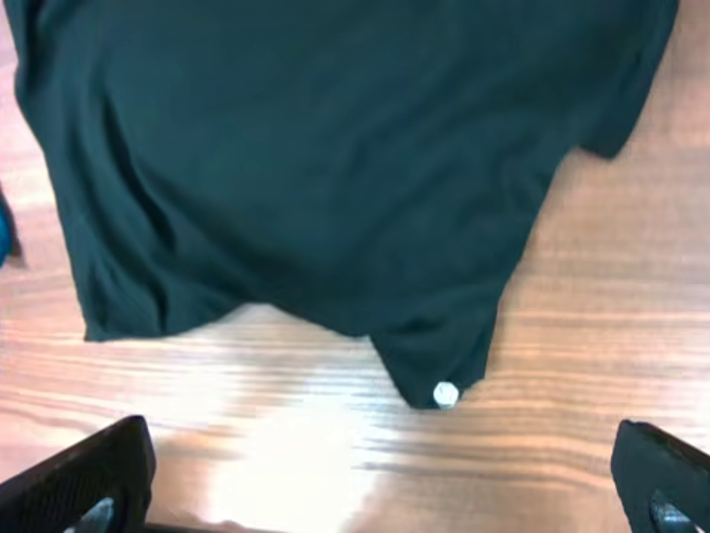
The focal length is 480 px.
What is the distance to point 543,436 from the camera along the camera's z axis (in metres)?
0.377

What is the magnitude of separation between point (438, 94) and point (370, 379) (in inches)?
9.54

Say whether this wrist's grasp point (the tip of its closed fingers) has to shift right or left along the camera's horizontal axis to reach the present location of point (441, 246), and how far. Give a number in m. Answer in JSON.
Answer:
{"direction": "right", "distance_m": 0.059}

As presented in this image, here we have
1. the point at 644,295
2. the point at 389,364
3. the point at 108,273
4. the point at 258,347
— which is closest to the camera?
the point at 644,295

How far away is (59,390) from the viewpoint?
550mm

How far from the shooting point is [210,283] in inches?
17.48

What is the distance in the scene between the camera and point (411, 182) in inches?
14.52

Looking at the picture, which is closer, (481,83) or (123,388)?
(481,83)

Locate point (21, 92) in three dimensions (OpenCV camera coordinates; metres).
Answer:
(-0.318, -0.167, 0.483)

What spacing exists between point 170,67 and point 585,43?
0.340 meters

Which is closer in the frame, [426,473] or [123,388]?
[426,473]

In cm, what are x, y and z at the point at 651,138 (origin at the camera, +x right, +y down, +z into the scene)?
(20.6, -8.9, 31.6)

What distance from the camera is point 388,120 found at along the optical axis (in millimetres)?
371

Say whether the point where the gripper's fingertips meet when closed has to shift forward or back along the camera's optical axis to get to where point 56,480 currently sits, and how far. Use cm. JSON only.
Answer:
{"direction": "back", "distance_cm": 2.4}

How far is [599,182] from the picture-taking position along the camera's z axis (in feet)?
1.088

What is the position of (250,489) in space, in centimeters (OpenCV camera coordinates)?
(-10.3, 22.2, 48.7)

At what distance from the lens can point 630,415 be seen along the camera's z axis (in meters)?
0.351

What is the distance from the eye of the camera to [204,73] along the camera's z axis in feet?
1.382

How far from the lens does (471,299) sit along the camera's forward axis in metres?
0.357

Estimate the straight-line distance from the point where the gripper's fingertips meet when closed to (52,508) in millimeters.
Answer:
55

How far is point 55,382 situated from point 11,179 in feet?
0.722

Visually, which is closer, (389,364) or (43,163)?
(389,364)

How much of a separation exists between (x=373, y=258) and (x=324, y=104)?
0.130 m

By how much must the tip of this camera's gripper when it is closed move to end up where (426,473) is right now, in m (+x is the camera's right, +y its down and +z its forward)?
(0.056, 0.147, 0.324)

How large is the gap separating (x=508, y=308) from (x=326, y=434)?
0.673 feet

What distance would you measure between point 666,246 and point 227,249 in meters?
0.350

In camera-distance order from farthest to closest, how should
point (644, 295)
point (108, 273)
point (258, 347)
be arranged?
point (108, 273)
point (258, 347)
point (644, 295)
